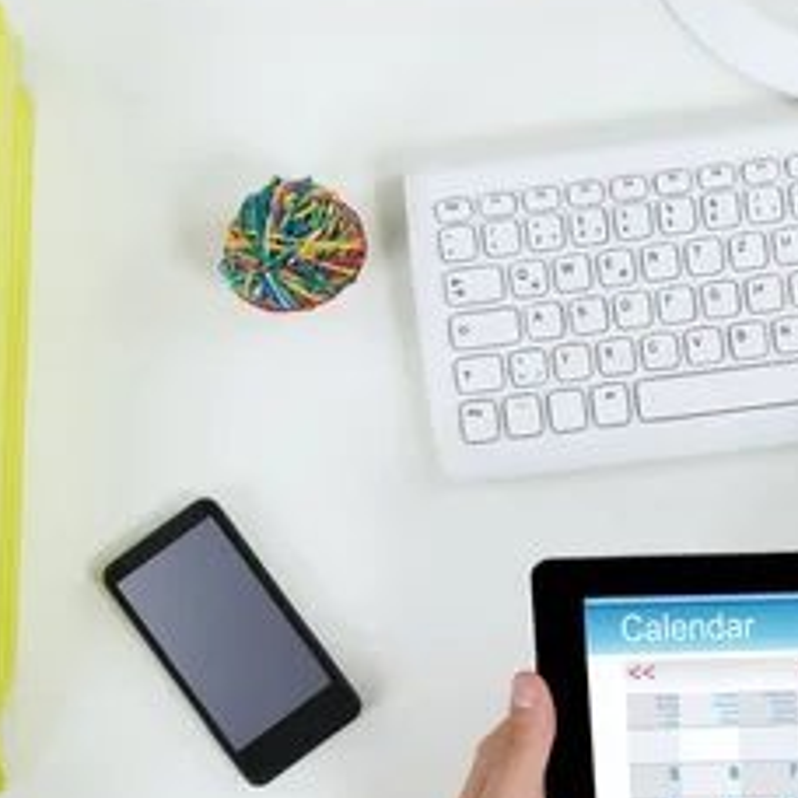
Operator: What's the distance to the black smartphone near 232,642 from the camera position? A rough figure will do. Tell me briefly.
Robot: From where the picture was taken, the black smartphone near 232,642 is about 1.3 meters away.
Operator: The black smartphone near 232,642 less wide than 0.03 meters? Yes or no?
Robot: no
